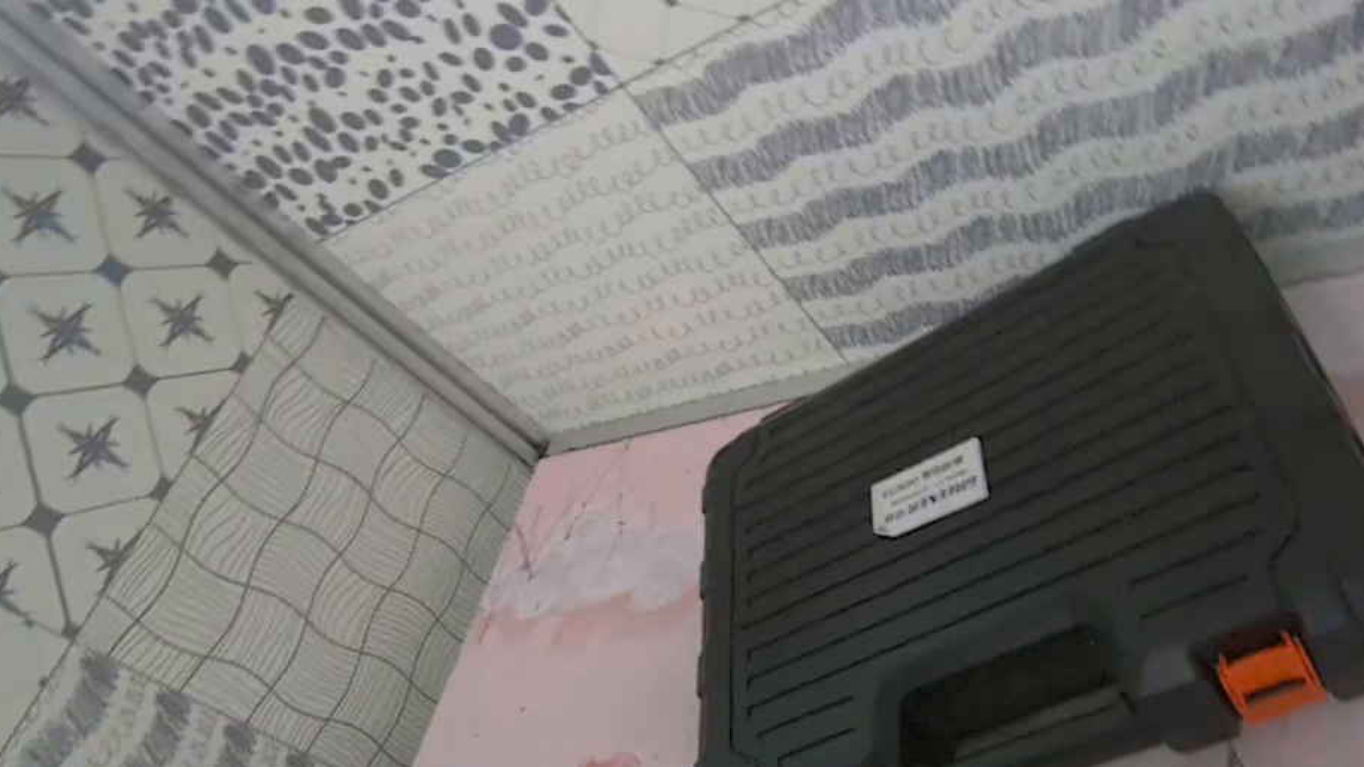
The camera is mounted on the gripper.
Would a 20 inches slot accommodate the black tool case widthwise?
A) No
B) Yes
-> B
